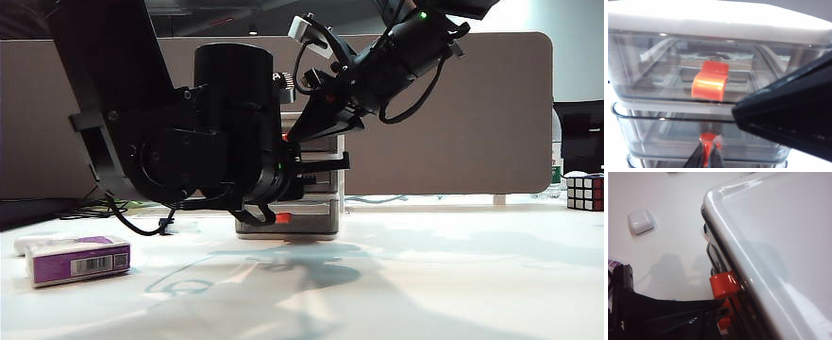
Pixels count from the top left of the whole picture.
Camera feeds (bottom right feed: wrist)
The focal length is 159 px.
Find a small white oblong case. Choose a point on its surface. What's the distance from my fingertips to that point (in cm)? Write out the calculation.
Where the fingertips would meet: pixel (707, 317), depth ≈ 9.6 cm
Small white oblong case: pixel (640, 221), depth ≈ 31.1 cm
Forward = object depth - fingertip depth = 31.1 - 9.6 = 21.5 cm
Right of the fingertips ≈ -14.9 cm
Down from the fingertips ≈ -10.4 cm
Distance = √(forward² + right² + down²) = √(21.5² + (-14.9)² + (-10.4)²) = 28.1 cm
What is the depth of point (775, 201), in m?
0.113
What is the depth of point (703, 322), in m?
0.090
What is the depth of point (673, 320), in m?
0.127
